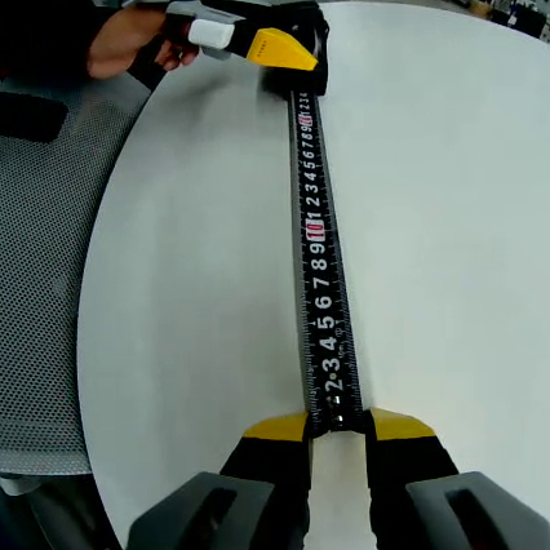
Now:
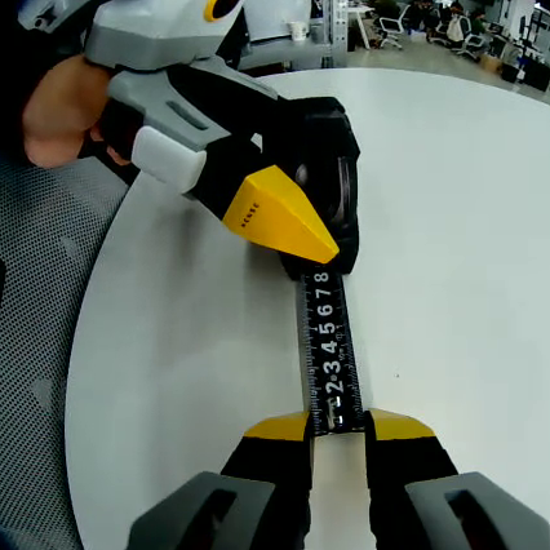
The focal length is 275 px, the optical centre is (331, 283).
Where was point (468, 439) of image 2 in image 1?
[424, 177]
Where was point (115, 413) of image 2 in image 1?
[145, 206]
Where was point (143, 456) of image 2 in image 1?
[165, 224]
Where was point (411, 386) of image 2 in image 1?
[373, 143]
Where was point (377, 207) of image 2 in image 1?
[347, 68]
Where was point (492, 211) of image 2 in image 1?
[436, 72]
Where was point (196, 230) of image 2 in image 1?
[217, 93]
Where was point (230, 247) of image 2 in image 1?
[243, 95]
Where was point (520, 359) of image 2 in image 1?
[461, 141]
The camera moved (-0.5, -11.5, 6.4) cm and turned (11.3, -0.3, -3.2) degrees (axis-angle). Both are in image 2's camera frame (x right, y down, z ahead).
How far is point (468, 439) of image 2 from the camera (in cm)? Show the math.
In image 1: (424, 177)
Lens distortion: too large to triangulate
Estimated depth ≈ 11.4 cm
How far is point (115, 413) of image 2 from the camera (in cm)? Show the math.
In image 1: (145, 206)
Lens distortion: too large to triangulate
Estimated depth ≈ 11.8 cm
